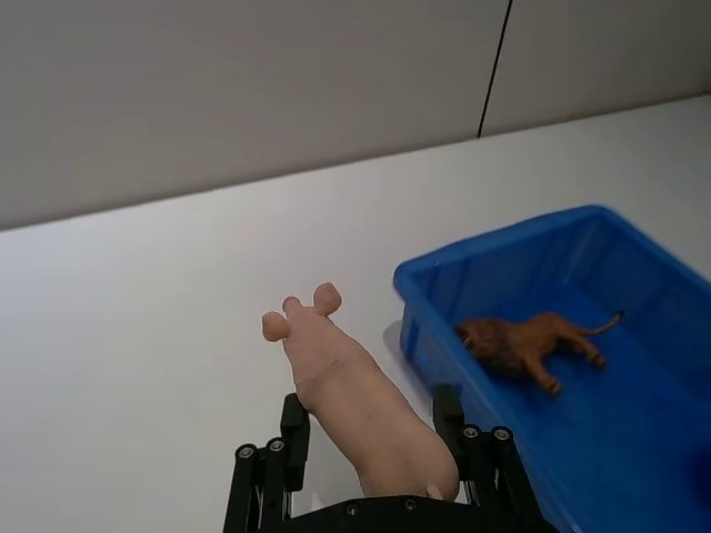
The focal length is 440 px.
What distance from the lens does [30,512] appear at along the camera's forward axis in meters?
0.215

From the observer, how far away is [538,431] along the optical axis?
0.254 metres

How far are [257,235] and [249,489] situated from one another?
10.02 inches

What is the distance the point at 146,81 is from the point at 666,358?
43.5cm

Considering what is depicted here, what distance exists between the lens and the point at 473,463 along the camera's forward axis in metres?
0.146

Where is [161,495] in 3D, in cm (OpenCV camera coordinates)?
(-10.2, 12.3, 22.5)

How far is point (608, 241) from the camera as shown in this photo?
0.308m

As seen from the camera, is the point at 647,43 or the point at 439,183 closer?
the point at 439,183

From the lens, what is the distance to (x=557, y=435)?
253 mm

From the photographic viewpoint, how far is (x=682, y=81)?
61.3cm

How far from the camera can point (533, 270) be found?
1.039 feet

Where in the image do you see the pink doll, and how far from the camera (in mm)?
[353, 408], 157 mm

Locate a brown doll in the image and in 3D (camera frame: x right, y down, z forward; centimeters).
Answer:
(532, 345), at (10.6, 5.2, 26.4)

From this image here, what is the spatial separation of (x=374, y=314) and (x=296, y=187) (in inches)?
6.67

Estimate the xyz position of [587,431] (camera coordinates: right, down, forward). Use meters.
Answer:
(0.136, 0.101, 0.256)

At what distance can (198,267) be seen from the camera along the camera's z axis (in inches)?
13.46

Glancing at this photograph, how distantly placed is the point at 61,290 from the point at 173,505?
184mm

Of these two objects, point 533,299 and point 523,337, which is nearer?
point 523,337

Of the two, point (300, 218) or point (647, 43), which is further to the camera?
point (647, 43)
